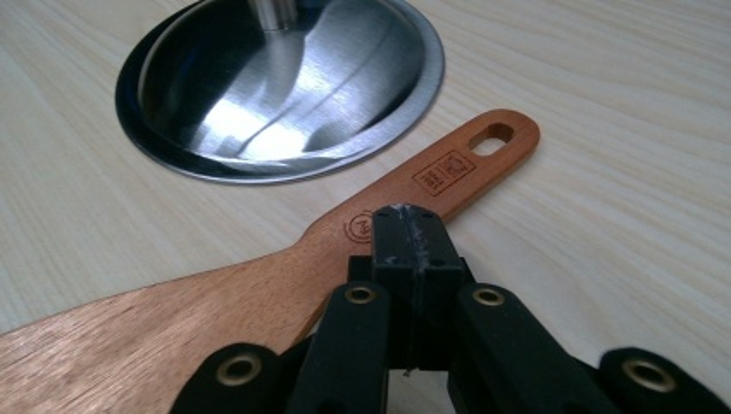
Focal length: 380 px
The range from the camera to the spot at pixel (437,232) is 85 millimeters.
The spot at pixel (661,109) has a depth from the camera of 150 millimeters.
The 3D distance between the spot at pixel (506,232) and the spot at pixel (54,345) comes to 136 millimeters.
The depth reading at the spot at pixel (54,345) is 101 millimeters.
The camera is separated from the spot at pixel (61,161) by 146 millimeters.
